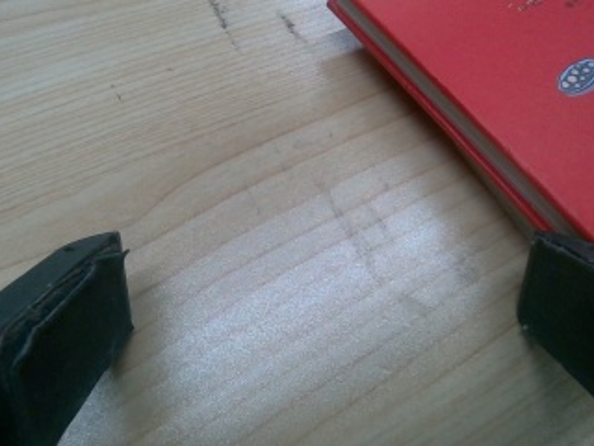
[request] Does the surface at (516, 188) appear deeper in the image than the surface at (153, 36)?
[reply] no
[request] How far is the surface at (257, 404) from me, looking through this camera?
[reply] 3.5 inches
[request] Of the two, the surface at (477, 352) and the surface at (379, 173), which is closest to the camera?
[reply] the surface at (477, 352)
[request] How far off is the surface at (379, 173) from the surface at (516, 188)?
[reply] 1.4 inches
